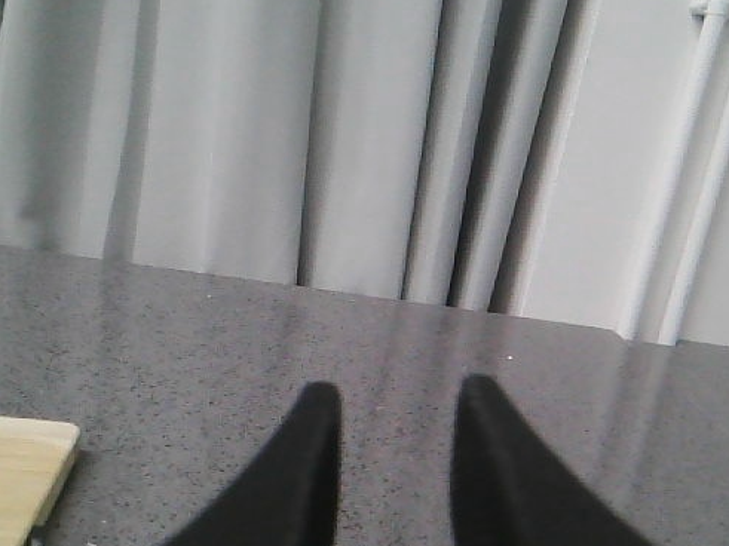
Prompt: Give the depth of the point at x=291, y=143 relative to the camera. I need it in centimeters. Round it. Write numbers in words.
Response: seventy-two centimetres

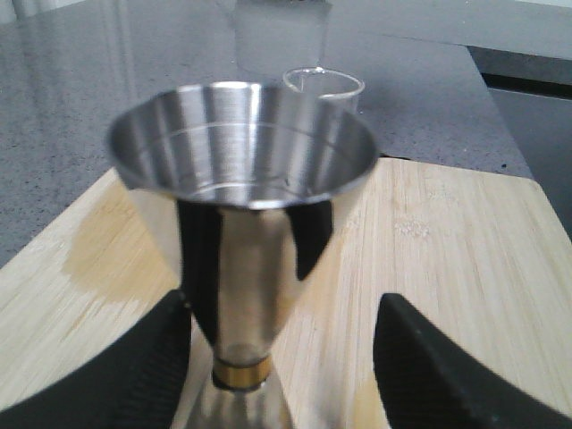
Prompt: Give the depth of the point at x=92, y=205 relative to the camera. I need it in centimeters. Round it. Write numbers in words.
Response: twenty-five centimetres

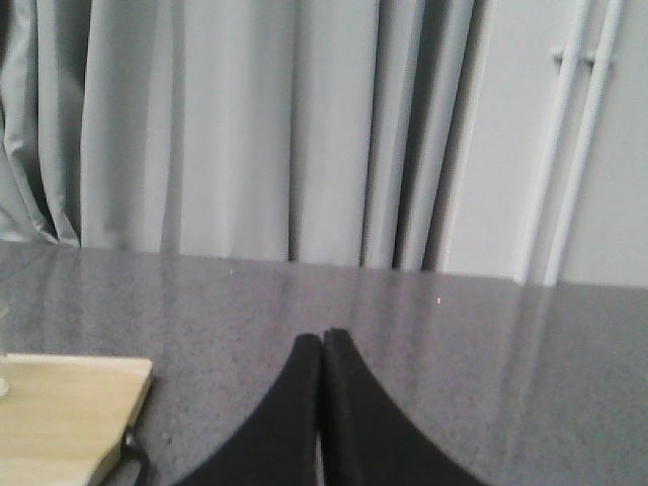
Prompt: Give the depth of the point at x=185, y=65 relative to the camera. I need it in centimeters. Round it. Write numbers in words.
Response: seventy centimetres

